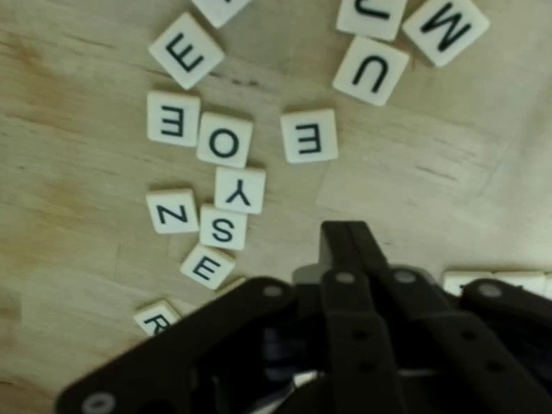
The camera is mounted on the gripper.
Question: Relative to the camera, is the point at (428, 243) nearer than the point at (533, 19)? Reply YES or NO.
Answer: NO.

Question: How far from the point at (249, 162) is the point at (535, 319)?
Answer: 11.1 cm.

Question: Estimate how far the point at (438, 187) lies from the point at (43, 91) in the physical scene.
Answer: 14.9 cm.

Question: Depth of the point at (249, 162) from the viewer?
Answer: 19.3 cm.

